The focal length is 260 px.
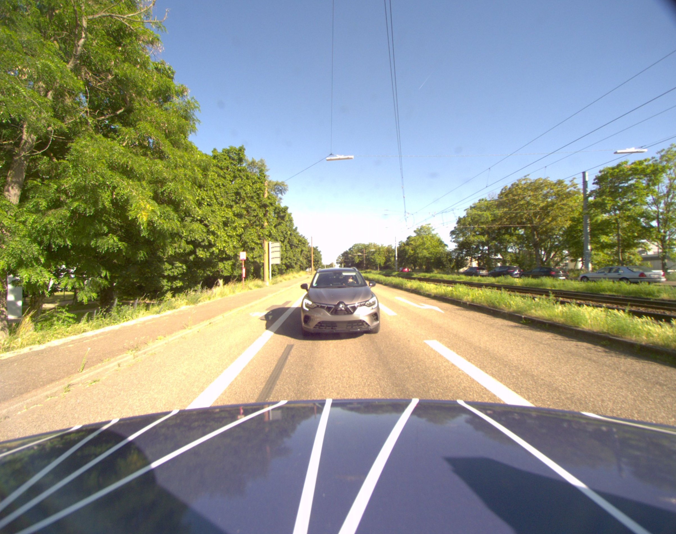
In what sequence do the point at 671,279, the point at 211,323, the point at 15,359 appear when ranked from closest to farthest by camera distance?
the point at 15,359 → the point at 211,323 → the point at 671,279

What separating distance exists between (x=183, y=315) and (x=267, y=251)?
17320 mm

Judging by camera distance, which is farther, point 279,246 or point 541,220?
point 541,220

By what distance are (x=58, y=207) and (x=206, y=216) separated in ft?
17.6

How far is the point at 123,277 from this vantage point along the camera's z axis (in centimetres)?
924

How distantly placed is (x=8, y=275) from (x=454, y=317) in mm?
11703

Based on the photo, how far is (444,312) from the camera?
30.6 feet

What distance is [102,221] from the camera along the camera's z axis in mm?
6609

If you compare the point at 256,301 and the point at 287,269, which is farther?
the point at 287,269

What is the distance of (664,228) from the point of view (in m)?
25.4

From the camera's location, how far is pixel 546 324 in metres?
6.23

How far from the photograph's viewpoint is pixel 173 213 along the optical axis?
758 centimetres

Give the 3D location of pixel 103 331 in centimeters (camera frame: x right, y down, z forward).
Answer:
(-678, 188, 709)

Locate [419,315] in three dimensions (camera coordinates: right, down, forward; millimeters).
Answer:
(2707, 1662, 8693)

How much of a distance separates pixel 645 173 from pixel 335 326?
3334 cm

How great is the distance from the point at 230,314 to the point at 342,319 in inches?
240

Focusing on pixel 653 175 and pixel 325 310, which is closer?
pixel 325 310

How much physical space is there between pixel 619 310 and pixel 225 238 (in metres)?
16.0

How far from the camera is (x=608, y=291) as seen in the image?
12539mm

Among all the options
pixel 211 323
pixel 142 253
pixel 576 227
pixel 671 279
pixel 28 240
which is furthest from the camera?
pixel 576 227

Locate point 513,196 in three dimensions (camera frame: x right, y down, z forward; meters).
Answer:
(22.56, -9.04, 34.02)

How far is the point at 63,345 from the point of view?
19.1 feet

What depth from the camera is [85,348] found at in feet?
18.3
